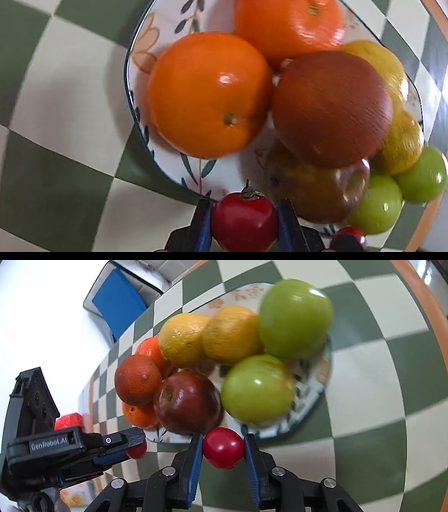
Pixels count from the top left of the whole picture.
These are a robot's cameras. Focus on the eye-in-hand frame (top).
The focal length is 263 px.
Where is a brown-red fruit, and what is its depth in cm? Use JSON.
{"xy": [330, 104], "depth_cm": 9.6}
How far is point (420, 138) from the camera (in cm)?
17.7
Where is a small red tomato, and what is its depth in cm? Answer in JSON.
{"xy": [245, 226], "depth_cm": 11.3}
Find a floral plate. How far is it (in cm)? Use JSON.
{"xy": [172, 18], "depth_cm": 13.1}
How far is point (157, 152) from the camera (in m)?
0.135
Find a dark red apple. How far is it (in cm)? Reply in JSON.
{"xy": [313, 190], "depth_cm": 13.9}
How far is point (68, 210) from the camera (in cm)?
14.4
